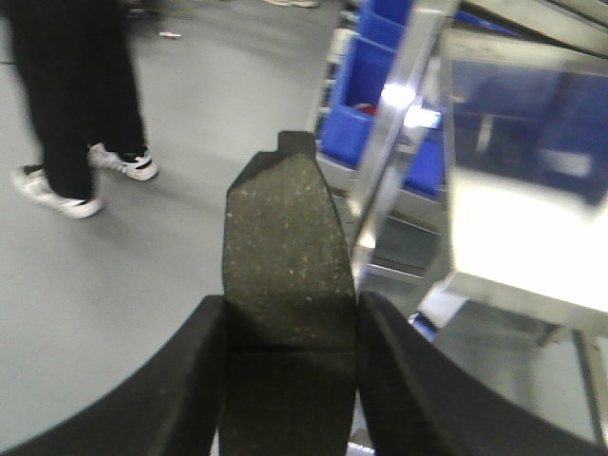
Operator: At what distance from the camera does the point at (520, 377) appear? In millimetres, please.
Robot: around 1261 mm
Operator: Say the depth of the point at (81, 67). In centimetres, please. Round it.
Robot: around 108 cm
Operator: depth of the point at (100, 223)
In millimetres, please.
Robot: around 1422 mm
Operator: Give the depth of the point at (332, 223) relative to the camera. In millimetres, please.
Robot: around 116 mm
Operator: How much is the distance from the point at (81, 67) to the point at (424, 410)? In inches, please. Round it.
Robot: around 46 in
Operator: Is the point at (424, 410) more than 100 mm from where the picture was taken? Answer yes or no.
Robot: no
